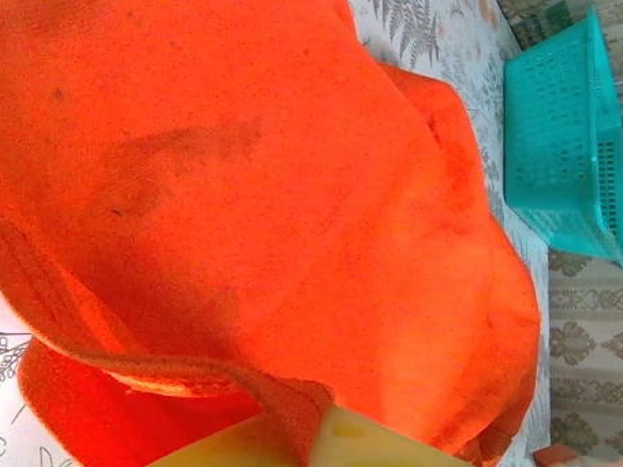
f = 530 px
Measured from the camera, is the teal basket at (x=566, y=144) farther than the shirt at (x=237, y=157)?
Yes.

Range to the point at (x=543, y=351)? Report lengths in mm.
786 mm.

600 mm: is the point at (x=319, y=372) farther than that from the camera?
No.

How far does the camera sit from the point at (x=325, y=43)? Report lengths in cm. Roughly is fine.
25 cm.

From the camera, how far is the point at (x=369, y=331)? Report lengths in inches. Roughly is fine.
11 in.

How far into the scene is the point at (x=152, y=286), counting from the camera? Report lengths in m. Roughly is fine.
0.19 m.

